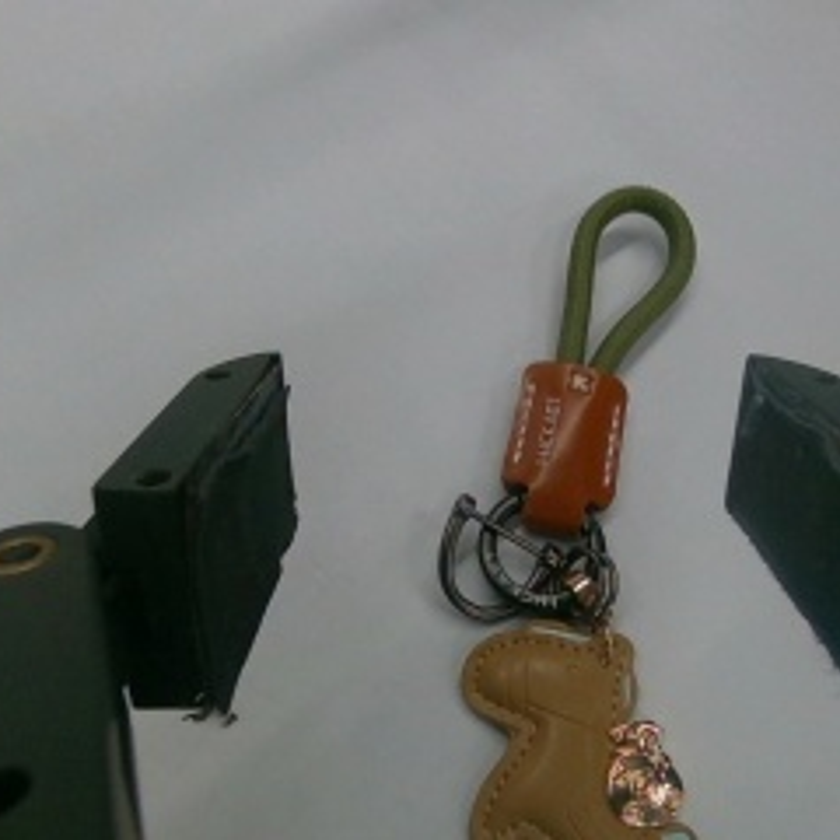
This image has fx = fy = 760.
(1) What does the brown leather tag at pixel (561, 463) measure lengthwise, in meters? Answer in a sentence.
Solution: The longest measurement of the brown leather tag at pixel (561, 463) is around 0.040 m.
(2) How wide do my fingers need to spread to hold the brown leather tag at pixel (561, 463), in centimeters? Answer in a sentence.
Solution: From the image, the width of the brown leather tag at pixel (561, 463) is estimated at 2.4 cm.
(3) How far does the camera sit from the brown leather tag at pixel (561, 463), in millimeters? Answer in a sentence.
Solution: In camera coordinates, the brown leather tag at pixel (561, 463) has a depth of 167 mm.
